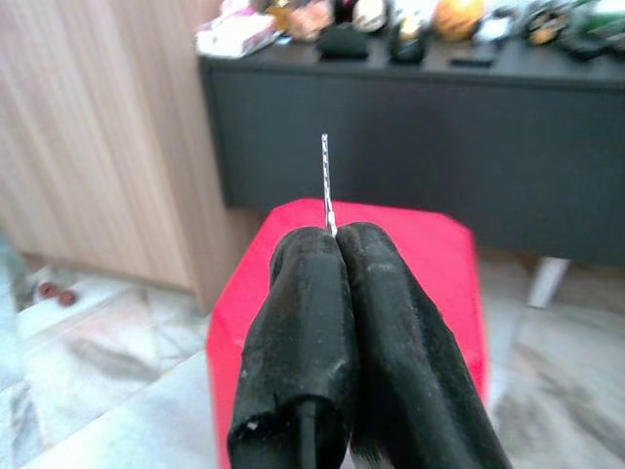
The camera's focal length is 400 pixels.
Prompt: How far away does the spot at (449,226) sit from the point where this was shot?
Response: ~48.5 centimeters

Prompt: The spot at (579,52) or the spot at (211,164): which one is nearer the camera?
Response: the spot at (579,52)

Prompt: For this image, determine the depth of the spot at (156,389).
Response: ~78.6 centimeters

Prompt: Tell me if the spot at (51,70) is beyond 30 centimeters from the camera.
Response: yes

